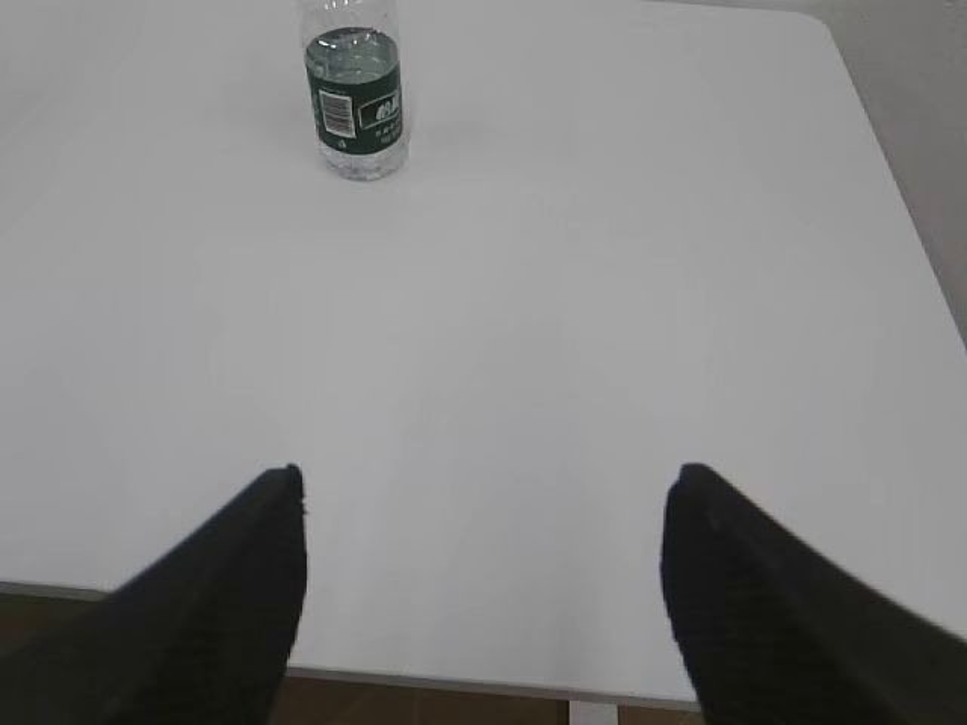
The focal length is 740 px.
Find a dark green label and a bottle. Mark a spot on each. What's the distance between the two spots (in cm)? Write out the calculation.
Dark green label: pixel (357, 117), depth ≈ 46.7 cm
Bottle: pixel (351, 52), depth ≈ 44.1 cm
Difference in the image plane ≈ 3.0 cm
Depth difference = 46.7 - 44.1 = 2.6 cm
Distance = √(difference in the image plane² + depth difference²) = √(3.0² + 2.6²) = 4.0 cm
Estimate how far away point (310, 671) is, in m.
0.318
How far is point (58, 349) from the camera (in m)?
0.406
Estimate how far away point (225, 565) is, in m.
0.092
